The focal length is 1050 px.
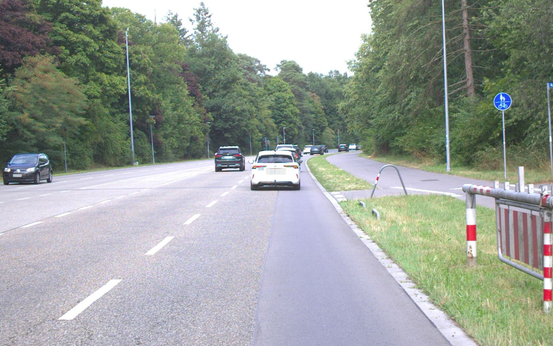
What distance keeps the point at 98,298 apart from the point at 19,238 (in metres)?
8.06

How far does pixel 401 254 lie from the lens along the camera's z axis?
1422 centimetres

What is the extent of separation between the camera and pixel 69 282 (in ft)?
41.0

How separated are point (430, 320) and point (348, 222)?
12.3 metres

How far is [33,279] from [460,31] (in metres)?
48.3

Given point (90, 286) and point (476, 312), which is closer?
point (476, 312)

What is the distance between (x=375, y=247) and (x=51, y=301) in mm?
6838

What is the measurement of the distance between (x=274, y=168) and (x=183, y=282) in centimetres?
2392

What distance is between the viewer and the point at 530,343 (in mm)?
8077

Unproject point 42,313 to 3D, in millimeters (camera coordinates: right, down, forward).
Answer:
(-2235, 1336, 10048)

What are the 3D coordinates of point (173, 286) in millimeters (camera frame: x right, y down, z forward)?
(-1181, 1283, 11995)

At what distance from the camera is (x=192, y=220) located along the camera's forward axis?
22.7 m

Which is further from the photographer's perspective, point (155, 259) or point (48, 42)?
point (48, 42)

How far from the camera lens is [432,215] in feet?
72.2

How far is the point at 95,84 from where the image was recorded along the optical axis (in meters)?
79.8

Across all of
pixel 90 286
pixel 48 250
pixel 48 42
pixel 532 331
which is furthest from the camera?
pixel 48 42

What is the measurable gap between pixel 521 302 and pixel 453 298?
0.72 metres

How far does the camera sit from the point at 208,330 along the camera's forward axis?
9.08 metres

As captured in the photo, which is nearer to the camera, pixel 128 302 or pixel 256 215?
pixel 128 302

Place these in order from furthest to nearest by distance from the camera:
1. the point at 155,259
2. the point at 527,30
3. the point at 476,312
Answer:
the point at 527,30 → the point at 155,259 → the point at 476,312

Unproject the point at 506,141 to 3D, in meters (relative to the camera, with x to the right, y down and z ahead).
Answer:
(9.78, -1.31, 44.64)

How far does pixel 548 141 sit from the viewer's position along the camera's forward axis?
131 feet

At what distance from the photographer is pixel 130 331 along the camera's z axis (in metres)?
9.05
